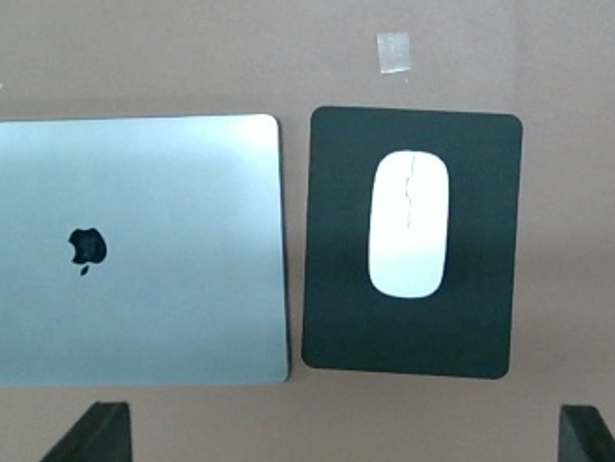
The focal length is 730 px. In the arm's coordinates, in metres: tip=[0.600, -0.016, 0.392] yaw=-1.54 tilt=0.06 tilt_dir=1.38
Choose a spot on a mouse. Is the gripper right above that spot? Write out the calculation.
Mouse: at (410, 201)
Where the gripper would land: (410, 190)
Offset right in the picture ≈ 0.000 m
Offset up in the picture ≈ -0.008 m
Picture right, in the arm's axes = (cos(yaw), sin(yaw)) = (cos(-1.54), sin(-1.54)) = (0.031, -1.000)
Picture up, in the arm's axes = (-sin(yaw), cos(yaw)) = (1.000, 0.031)
Move = offset right · picture right + offset up · picture up = 0.000 · (0.031, -1.000) + (-0.008) · (1.000, 0.031) = (-0.008, 0.000) m
Target = tip + move = (0.600, -0.016) + (-0.008, 0.000) = (0.592, -0.016) m
Distance to move = √((-0.008)² + 0.000²) = 0.008 m
Lined up (within 0.02 m)? 0.008 < 0.02, so yes
